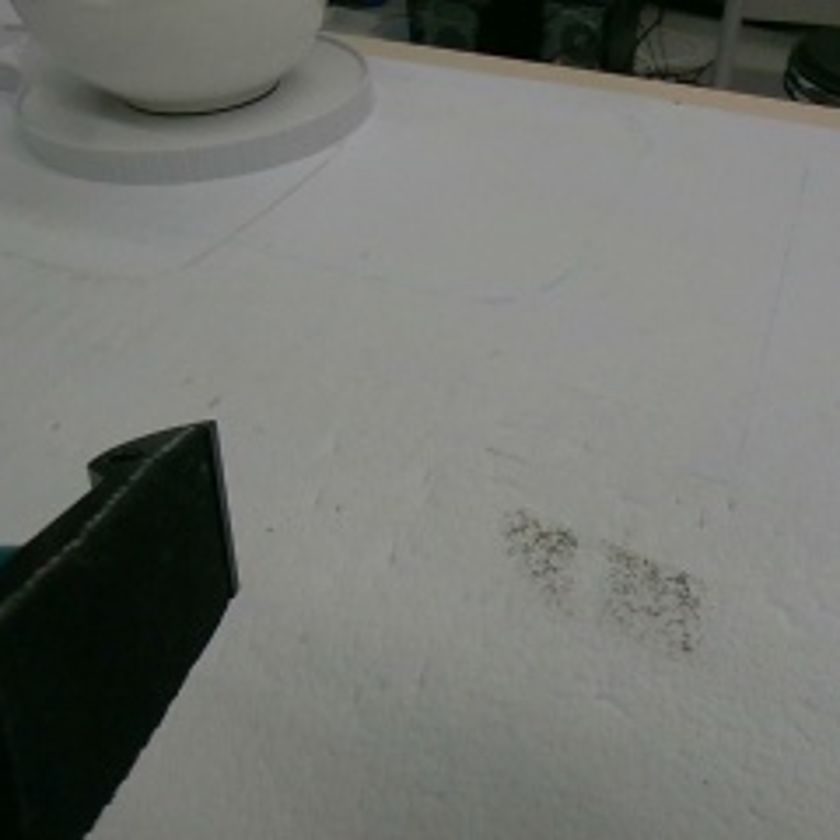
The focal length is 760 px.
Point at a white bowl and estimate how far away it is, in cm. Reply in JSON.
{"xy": [190, 57], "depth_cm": 31.0}
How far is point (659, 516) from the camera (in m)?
0.19
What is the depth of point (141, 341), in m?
0.24
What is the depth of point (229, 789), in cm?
14.5
